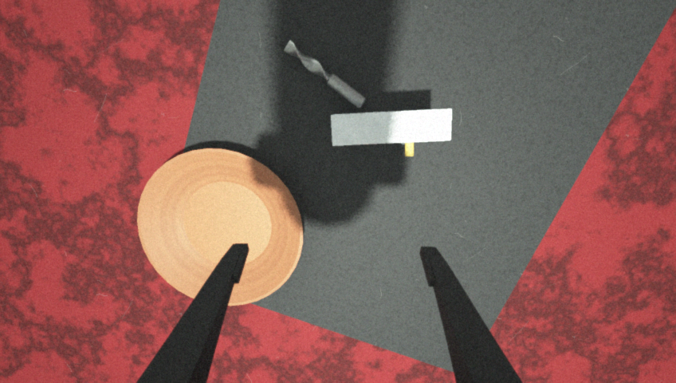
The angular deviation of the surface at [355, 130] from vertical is 90°.
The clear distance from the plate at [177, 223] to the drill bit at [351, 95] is 9.5 cm.
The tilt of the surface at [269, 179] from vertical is 56°.
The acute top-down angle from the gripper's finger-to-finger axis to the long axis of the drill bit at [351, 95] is 35°.
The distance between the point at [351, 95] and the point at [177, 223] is 22.2 cm.
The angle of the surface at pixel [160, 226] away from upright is 56°.
